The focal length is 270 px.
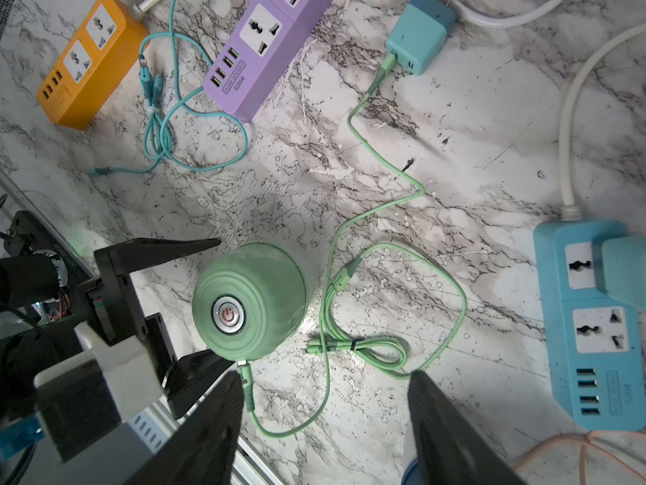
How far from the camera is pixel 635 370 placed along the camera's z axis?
21.1 centimetres

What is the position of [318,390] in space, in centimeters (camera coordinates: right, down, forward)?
(-0.5, 15.9, 31.8)

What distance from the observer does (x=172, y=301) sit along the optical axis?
1.176 ft

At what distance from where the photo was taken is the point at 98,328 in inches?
8.04

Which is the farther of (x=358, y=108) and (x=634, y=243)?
(x=358, y=108)

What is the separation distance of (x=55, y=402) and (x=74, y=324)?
0.107 meters

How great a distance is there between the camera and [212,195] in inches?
12.86

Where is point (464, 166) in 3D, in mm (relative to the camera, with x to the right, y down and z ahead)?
(134, -67, 253)

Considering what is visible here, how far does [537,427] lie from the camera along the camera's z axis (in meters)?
0.261

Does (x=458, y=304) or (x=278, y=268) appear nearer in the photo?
(x=278, y=268)

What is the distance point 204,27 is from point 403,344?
39.8 centimetres

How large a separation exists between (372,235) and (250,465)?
315 mm

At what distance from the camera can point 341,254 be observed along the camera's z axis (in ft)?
0.964

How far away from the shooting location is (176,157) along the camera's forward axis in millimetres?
335

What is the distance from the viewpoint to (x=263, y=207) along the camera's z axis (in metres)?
0.311

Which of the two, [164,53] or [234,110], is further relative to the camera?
[164,53]

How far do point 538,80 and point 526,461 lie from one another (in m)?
0.332
